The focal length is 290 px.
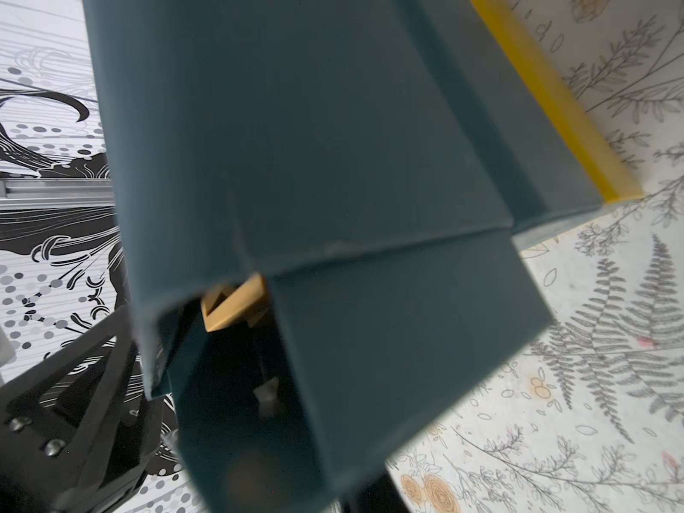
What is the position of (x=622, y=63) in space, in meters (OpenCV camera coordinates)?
(0.145, -0.094, 0.163)

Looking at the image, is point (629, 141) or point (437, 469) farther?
point (437, 469)

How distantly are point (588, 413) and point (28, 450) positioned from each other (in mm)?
305

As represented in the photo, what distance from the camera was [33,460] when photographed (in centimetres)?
11.4

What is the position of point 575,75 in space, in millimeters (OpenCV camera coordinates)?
(133, -97, 177)

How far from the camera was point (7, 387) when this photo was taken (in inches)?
4.89

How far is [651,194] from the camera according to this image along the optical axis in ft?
0.531

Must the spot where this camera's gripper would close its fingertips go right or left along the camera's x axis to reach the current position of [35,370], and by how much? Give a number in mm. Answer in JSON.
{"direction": "left", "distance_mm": 146}

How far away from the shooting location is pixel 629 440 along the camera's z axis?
182 millimetres

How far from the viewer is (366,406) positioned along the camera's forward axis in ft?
0.135

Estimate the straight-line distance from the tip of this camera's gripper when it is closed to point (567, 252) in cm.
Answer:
18.4

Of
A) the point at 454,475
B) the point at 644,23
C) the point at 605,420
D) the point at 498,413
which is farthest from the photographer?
the point at 454,475

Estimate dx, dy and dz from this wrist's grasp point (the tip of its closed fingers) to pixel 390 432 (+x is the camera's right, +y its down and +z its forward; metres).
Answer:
(0.014, -0.028, -0.054)

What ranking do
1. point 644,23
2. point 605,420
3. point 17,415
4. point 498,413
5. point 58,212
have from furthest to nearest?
point 58,212 → point 498,413 → point 605,420 → point 644,23 → point 17,415

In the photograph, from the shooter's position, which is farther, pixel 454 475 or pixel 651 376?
pixel 454 475

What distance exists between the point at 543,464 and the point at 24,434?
0.311m

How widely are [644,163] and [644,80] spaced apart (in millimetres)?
38

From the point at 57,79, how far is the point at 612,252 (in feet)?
1.748

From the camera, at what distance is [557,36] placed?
0.181 meters

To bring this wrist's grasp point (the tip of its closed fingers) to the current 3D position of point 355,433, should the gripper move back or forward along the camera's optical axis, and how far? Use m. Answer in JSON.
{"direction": "back", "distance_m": 0.056}

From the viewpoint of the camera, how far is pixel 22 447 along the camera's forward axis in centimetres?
11.5

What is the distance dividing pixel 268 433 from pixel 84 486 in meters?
0.115

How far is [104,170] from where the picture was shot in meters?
0.482

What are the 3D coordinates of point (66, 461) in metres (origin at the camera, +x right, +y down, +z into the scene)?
(-0.123, 0.086, 0.117)

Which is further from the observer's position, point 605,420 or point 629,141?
point 605,420

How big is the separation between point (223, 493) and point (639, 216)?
8.75 inches

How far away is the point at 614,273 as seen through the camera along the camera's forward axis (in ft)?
0.579
